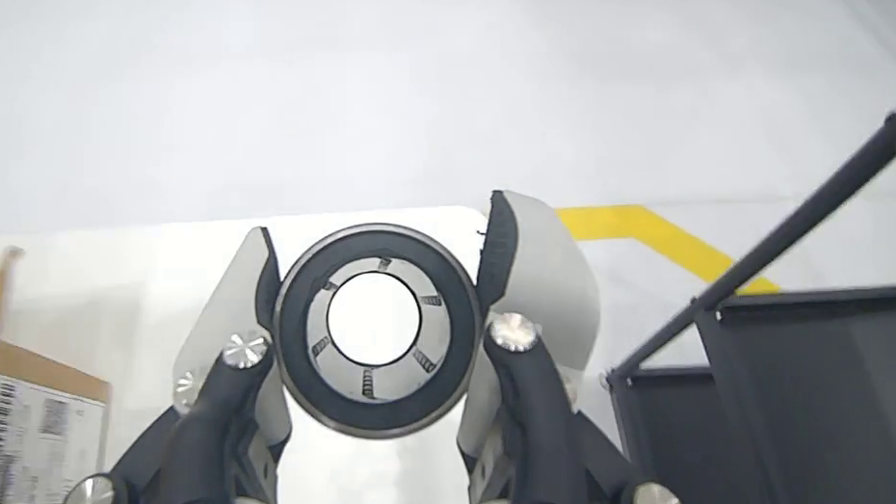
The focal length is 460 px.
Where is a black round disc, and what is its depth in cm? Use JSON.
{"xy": [357, 416], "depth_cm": 10.4}
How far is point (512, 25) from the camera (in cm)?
161.7
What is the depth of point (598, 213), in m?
1.142
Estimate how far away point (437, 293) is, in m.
0.108
